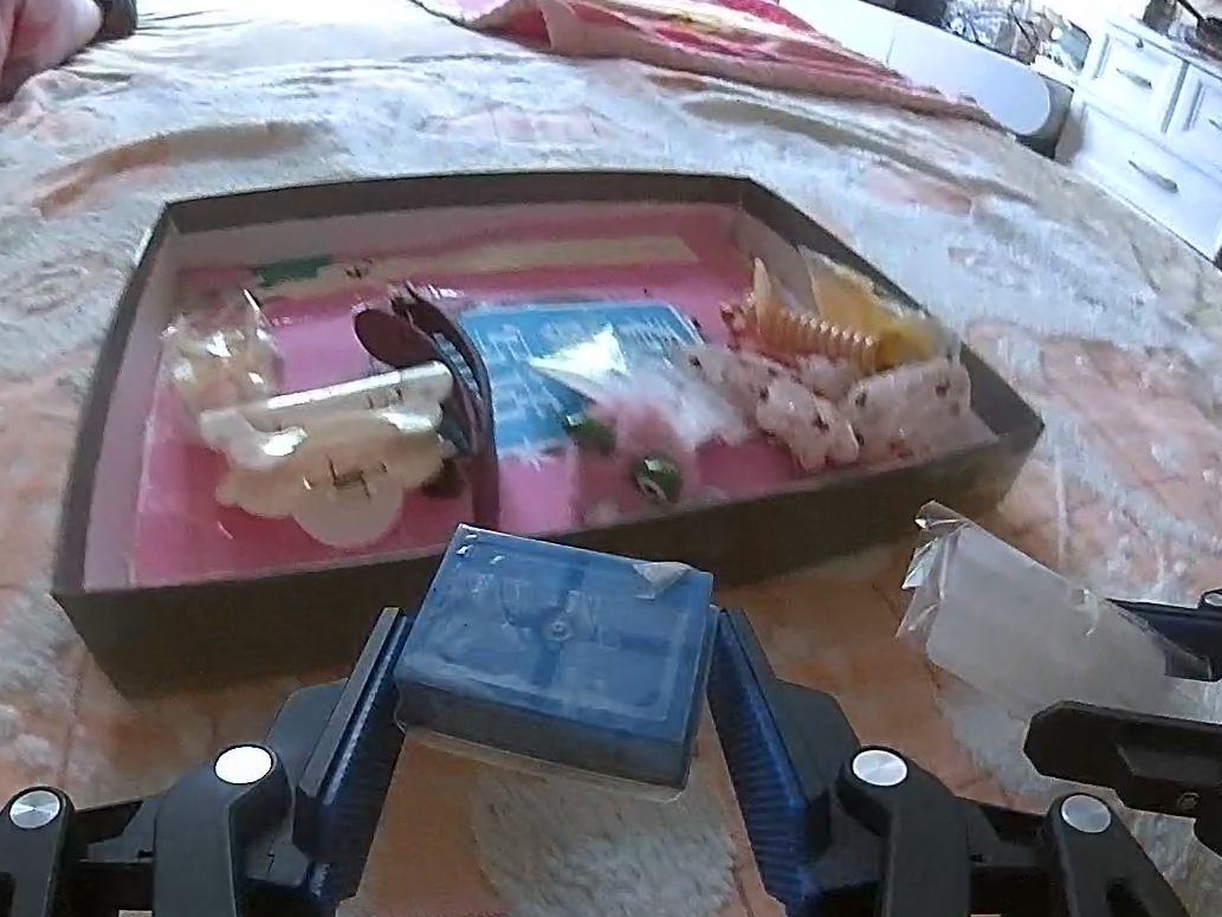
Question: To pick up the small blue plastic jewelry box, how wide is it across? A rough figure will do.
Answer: The small blue plastic jewelry box: about 4 cm.

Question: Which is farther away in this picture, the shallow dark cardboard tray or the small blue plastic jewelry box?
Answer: The shallow dark cardboard tray is deeper.

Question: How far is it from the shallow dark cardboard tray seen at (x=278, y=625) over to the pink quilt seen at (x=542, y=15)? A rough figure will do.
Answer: Straight line: 77 cm.

